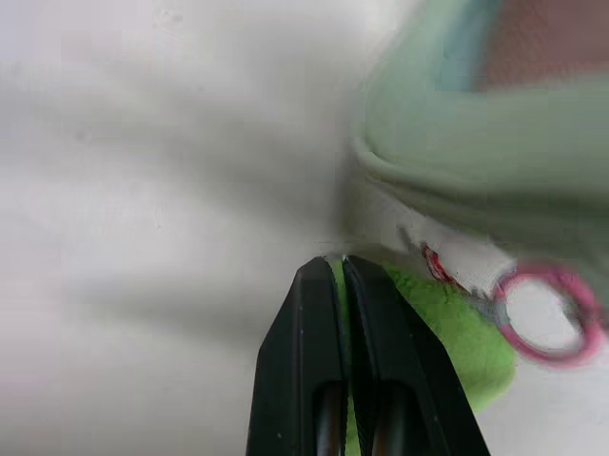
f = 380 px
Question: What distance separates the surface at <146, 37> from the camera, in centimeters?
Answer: It's roughly 8.9cm from the lens.

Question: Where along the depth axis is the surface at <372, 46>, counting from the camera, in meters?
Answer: Its depth is about 0.098m.

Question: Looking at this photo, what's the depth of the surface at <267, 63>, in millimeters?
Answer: 93mm from the camera.

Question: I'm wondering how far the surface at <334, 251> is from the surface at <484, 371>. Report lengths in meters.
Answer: Straight line: 0.049m.

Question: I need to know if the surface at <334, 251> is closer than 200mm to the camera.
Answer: Yes

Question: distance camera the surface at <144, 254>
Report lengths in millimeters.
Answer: Around 95mm.

